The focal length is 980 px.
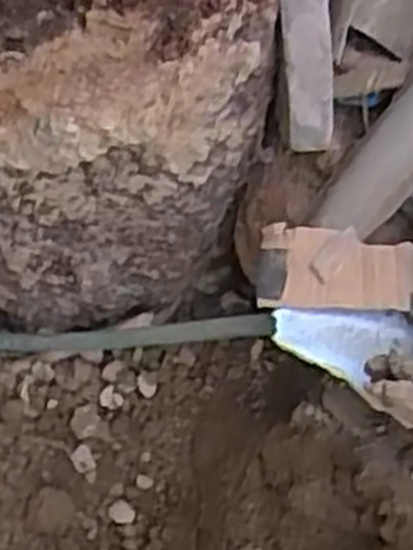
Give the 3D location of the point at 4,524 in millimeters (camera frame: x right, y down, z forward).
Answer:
(-202, 250, 988)

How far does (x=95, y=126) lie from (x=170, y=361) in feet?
1.186

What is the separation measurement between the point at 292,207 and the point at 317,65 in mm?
131

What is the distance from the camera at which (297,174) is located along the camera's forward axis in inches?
32.42

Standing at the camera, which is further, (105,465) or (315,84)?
(105,465)

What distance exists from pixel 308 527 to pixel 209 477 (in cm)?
13.2

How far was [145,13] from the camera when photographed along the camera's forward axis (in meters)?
0.618

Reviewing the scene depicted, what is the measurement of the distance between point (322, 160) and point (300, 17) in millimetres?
122

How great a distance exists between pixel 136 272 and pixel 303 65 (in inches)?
10.76

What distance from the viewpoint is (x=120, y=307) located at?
977 millimetres

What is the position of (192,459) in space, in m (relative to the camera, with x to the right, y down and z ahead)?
(-0.013, 0.178, 0.949)

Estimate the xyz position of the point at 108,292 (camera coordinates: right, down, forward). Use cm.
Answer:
(-9.4, 1.6, 93.8)

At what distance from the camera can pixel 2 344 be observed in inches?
39.70

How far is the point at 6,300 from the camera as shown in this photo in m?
0.983

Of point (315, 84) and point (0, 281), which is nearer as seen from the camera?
point (315, 84)

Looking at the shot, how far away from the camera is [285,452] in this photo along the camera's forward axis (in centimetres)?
85.3

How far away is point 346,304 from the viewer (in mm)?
679

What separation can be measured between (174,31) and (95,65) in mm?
57

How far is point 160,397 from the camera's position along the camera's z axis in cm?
98.7

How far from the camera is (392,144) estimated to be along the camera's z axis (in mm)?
729
